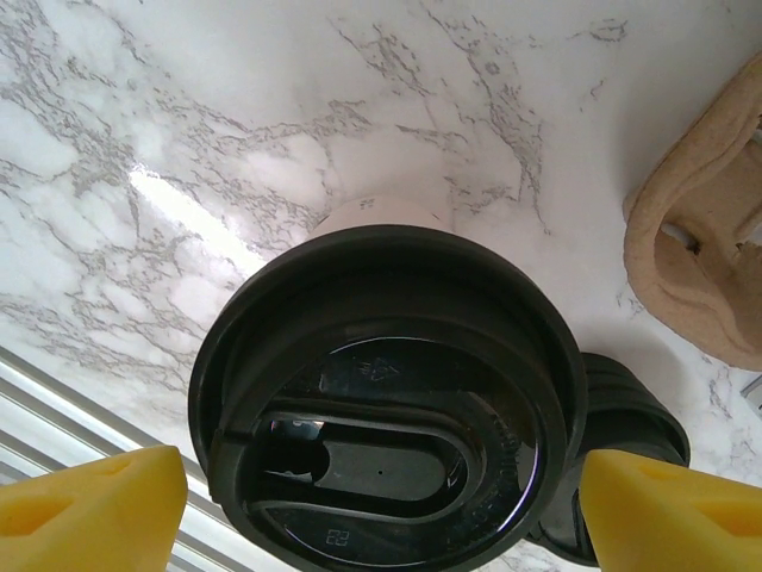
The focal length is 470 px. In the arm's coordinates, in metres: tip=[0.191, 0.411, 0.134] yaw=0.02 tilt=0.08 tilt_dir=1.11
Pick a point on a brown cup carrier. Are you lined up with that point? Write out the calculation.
Brown cup carrier: at (694, 217)
Where the gripper would land: (383, 465)
Offset right in the picture ≈ 0.134 m
Offset up in the picture ≈ 0.026 m
Picture right, in the arm's axes = (cos(yaw), sin(yaw)) = (cos(0.02), sin(0.02)) = (1.000, 0.020)
Picture up, in the arm's axes = (-sin(yaw), cos(yaw)) = (-0.020, 1.000)
Move = offset right × picture right + offset up × picture up = 0.134 × (1.000, 0.020) + 0.026 × (-0.020, 1.000) = (0.133, 0.029) m
Goal = tip + move = (0.191, 0.411) + (0.133, 0.029) = (0.324, 0.440) m
Length of the move = √(0.133² + 0.029²) = 0.136 m
Lined up (within 0.02 m)? 0.136 ≥ 0.02, so no
